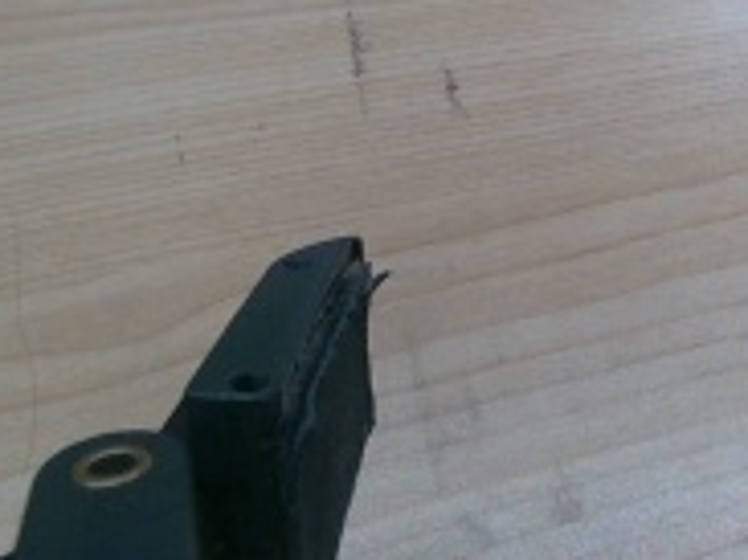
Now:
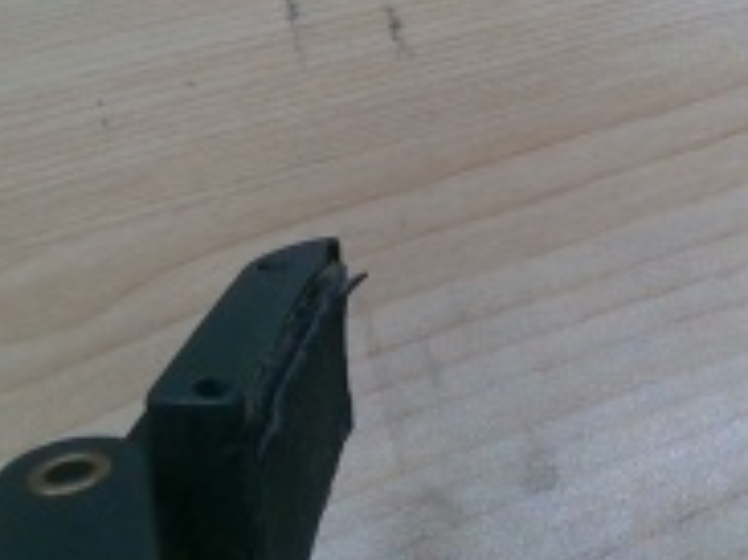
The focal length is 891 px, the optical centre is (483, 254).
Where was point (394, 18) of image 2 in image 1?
[451, 80]
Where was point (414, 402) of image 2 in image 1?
[454, 433]
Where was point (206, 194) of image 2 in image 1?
[271, 228]
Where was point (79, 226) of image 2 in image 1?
[153, 249]
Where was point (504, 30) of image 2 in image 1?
[552, 99]
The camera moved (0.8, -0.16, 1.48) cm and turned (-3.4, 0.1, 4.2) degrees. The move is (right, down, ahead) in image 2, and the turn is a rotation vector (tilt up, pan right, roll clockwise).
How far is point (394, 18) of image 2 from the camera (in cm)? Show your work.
Match in image 1: (451, 80)
Lens distortion: small
Without the rotation = (451, 80) rotated by (3.4, -0.1, -4.2) degrees = (434, 27)
Parallax in x = 434 - 394 = 40 px
Pixels from centre = 434 - 483 = -49 px
Depth = (focal length · move right - pixels from centre · move ahead) / parallax = (891 · 0.8 - (-49) · 1.48) / 40 = (712.8 - (-72.52)) / 40 = 785.32 / 40 = 19.6 cm
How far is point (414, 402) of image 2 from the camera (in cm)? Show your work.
Match in image 1: (454, 433)
Lens distortion: small
Without the rotation = (454, 433) rotated by (3.4, -0.1, -4.2) degrees = (464, 380)
Parallax in x = 464 - 414 = 50 px
Pixels from centre = 464 - 483 = -19 px
Depth = (focal length · move right - pixels from centre · move ahead) / parallax = (891 · 0.8 - (-19) · 1.48) / 50 = (712.8 - (-28.12)) / 50 = 740.92 / 50 = 14.8 cm
